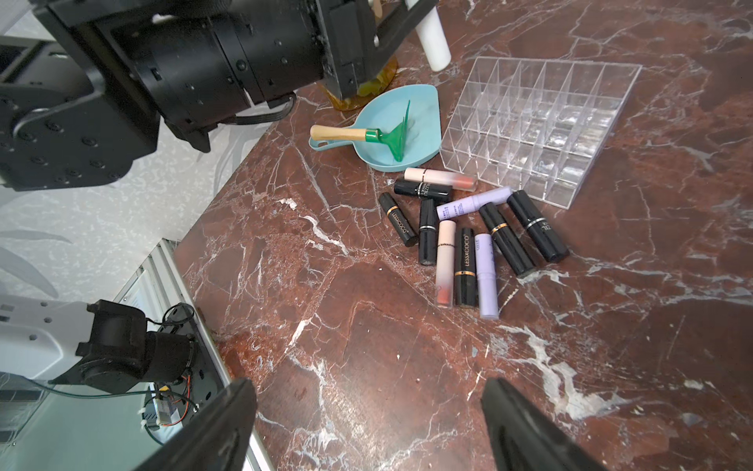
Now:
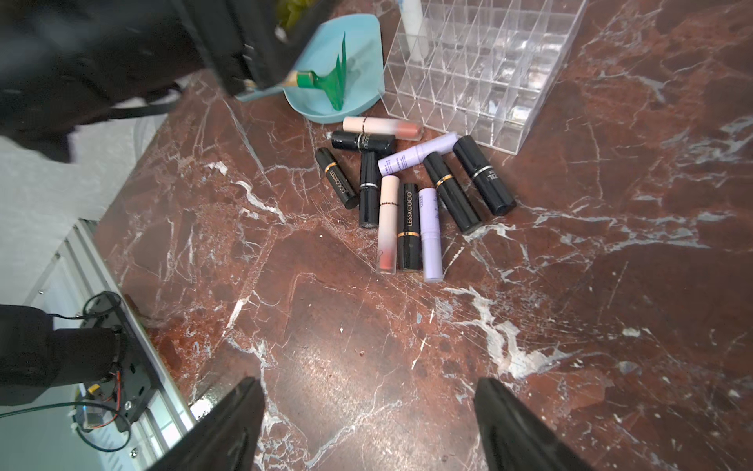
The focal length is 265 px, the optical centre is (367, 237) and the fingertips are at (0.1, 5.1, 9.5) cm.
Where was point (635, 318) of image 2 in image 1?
[697, 371]
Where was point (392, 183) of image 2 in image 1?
[449, 227]
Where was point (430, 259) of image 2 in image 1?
[486, 297]
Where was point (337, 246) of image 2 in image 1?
[395, 279]
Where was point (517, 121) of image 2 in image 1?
[567, 180]
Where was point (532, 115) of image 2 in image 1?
[584, 176]
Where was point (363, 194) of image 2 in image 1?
[423, 234]
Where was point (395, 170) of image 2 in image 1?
[452, 216]
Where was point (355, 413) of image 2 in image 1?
[411, 438]
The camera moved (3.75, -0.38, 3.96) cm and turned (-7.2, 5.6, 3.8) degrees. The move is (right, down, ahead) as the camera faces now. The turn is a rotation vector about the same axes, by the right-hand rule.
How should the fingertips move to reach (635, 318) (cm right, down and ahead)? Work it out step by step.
Same point in image 1: (697, 371)
Lens distortion: small, but non-square pixels can throw off triangulation
Depth ~ 18.4 cm
Right of the camera ~ 18.7 cm
Down from the camera ~ 5.3 cm
Offset = (right, down, depth) - fingertips = (18.7, 5.3, 18.4) - (0.1, 5.1, 9.5) = (18.6, 0.2, 8.9) cm
If I closed now, would that point be between the fingertips? no
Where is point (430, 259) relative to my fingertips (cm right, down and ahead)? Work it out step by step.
Same point in image 1: (486, 297)
Lens distortion: small
Corrected for the turn = (486, 297) rotated by (7.2, -5.6, -3.8) degrees = (457, 255)
Shift in x = 457 - 430 = 27 px
Pixels from centre = 457 - 367 = 90 px
Depth = (focal length * move right - pixels from centre * move ahead) / shift = (265 * 3.75 - 90 * 3.96) / 27 = (993.75 - 356.4) / 27 = 637.35 / 27 = 23.6 cm
Right of the camera ~ 5.6 cm
Down from the camera ~ 1.8 cm
Offset = (right, down, depth) - fingertips = (5.6, 1.8, 23.6) - (0.1, 5.1, 9.5) = (5.5, -3.3, 14.1) cm
If I closed now, would that point be between the fingertips? no
